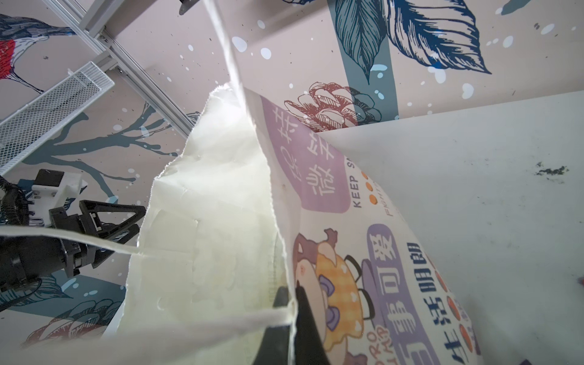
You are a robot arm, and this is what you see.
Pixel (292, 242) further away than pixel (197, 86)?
no

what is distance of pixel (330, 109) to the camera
approx. 49.3 cm

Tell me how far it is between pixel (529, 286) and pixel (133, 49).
approx. 85.8 cm

